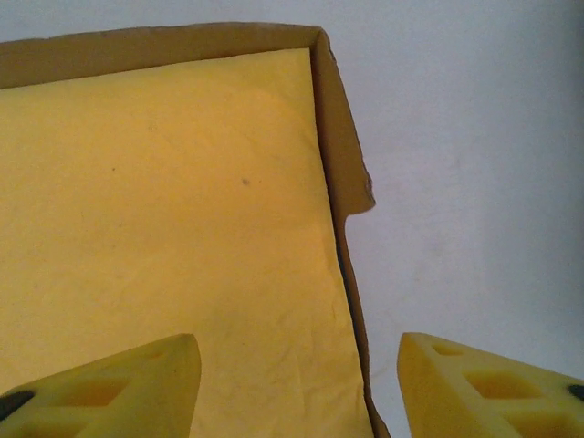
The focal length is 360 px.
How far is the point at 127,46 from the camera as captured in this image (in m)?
0.113

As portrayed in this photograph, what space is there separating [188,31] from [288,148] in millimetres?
53

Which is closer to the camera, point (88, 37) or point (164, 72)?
point (88, 37)

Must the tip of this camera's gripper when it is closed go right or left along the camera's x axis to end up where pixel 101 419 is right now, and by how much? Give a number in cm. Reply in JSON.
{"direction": "left", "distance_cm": 3.2}

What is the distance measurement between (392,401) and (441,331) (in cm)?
4.2

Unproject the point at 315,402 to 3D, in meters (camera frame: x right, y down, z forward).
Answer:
(0.009, 0.075, 0.144)

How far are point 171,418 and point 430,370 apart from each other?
55 millimetres

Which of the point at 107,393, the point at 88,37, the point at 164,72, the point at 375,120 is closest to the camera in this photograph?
the point at 107,393

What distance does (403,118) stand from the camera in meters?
0.177

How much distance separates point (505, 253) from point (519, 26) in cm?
11.9

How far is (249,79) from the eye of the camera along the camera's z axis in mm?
131

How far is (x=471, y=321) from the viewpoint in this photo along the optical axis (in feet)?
0.589

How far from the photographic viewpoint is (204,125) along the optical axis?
0.452 feet

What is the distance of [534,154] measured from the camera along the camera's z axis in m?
0.185

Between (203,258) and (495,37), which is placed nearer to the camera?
(203,258)

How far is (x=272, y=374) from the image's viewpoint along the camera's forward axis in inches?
5.67

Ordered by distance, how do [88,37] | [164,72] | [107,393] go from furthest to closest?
[164,72] → [88,37] → [107,393]

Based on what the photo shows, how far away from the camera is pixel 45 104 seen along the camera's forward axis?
0.128 meters

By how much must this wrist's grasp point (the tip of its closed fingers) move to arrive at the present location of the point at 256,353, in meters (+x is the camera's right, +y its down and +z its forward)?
(-0.016, 0.019, 0.050)

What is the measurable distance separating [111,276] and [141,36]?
8.6 centimetres

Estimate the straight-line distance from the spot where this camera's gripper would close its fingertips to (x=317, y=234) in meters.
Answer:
0.060

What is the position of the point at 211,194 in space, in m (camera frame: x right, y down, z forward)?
(-0.032, -0.009, 0.141)

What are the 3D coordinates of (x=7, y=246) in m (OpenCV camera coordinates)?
(-0.107, 0.011, 0.133)

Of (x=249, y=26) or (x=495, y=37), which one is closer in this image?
(x=249, y=26)

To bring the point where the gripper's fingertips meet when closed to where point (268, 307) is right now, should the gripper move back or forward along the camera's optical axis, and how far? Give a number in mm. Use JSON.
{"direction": "forward", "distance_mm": 51}

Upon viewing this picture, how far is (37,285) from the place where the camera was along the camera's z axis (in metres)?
0.135

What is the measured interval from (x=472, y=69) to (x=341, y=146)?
10.6 cm
